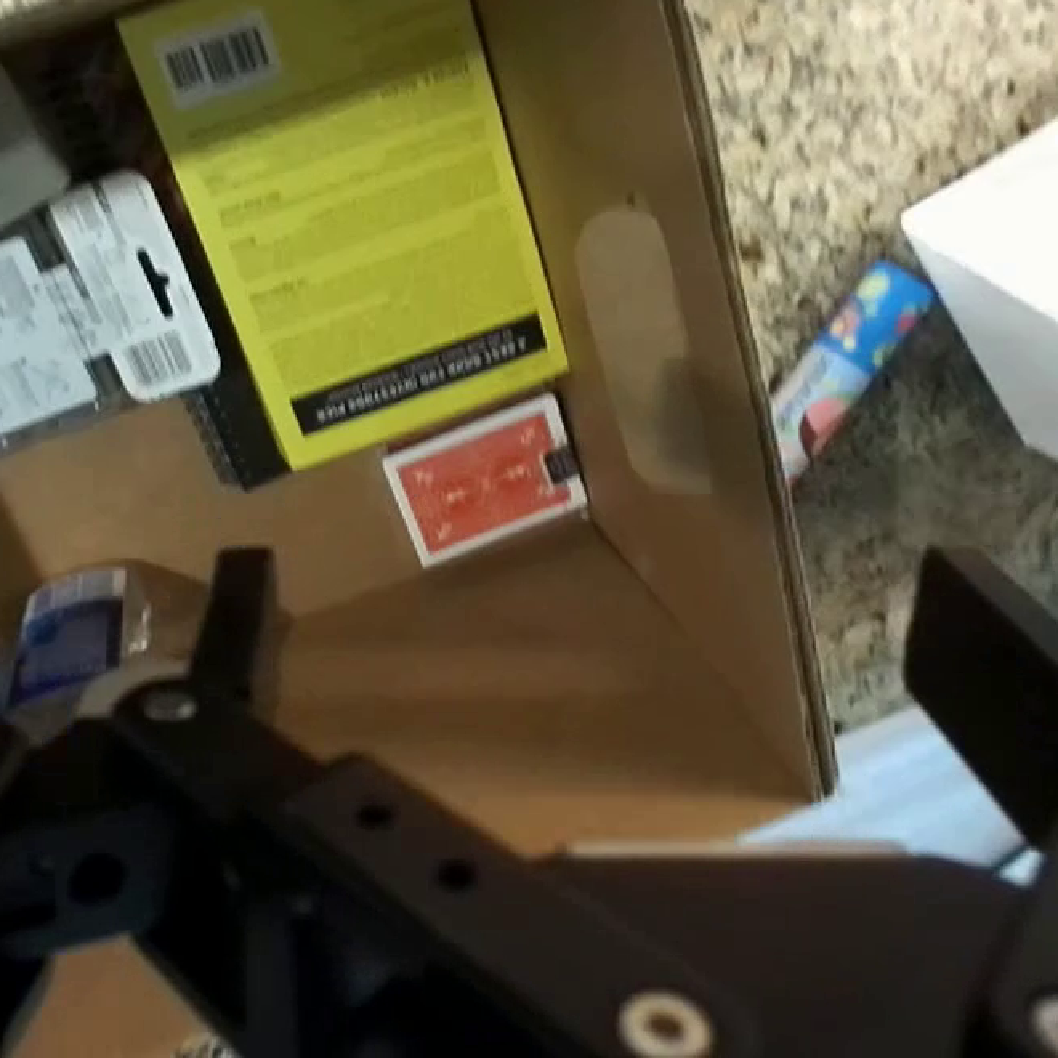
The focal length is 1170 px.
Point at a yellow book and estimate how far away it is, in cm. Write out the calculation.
Location: (314, 69)
Opposite edges: (203, 247), (506, 143)
Apparent size = √((506 - 203)² + (247 - 143)²) = 320 px
Real size ≈ 13.8 cm
Depth = focal length × real size / apparent size = 1170 × 13.8 / 320 = 50.5 cm
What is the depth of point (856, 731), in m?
0.564
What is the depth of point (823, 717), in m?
0.375
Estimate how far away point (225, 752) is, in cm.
10.9
